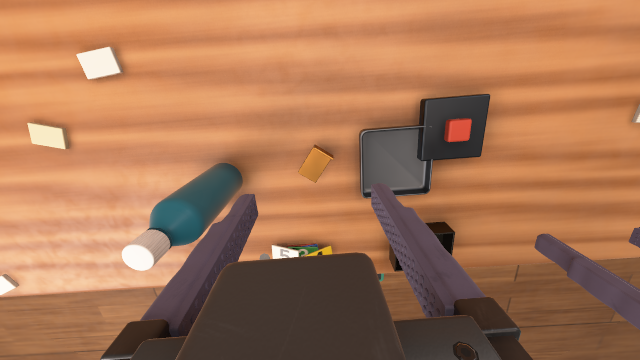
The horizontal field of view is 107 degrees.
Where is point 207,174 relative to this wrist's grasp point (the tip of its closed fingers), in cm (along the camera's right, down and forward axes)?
(-16.4, -2.2, 18.6)

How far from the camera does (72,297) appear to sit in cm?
148.7

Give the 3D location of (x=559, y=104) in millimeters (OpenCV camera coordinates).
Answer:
(389, -123, 385)

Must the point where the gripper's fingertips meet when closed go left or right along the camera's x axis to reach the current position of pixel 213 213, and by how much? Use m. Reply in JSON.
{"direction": "left", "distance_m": 0.135}

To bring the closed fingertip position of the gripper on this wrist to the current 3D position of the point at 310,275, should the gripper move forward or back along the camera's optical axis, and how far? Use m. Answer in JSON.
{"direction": "back", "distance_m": 0.124}

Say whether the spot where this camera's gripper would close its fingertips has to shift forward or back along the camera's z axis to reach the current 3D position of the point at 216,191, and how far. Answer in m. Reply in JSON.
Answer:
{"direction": "forward", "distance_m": 0.161}

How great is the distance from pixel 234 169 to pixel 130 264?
21.2 centimetres

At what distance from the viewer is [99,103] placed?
1.264ft

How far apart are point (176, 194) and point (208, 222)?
5.0cm

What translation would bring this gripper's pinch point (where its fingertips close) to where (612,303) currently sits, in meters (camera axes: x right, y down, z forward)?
(0.214, 0.075, 0.002)

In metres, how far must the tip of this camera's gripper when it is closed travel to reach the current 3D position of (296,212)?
0.29

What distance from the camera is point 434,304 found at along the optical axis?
7.9 cm

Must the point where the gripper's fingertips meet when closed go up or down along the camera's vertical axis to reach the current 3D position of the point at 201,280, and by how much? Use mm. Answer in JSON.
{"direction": "down", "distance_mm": 24}

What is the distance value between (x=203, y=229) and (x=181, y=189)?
0.06 metres

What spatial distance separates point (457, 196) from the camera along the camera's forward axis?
44.0 cm

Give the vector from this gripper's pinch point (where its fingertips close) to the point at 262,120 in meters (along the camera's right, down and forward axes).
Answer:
(-0.091, -0.113, 0.226)

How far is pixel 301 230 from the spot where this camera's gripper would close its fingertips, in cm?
31.1

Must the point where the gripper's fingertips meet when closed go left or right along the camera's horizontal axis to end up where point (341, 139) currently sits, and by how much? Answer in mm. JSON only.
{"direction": "right", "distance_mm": 41}

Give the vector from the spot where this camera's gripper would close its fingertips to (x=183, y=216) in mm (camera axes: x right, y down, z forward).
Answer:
(-148, 27, 96)

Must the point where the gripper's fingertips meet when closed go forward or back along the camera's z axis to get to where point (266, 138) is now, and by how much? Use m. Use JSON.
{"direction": "forward", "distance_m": 0.236}
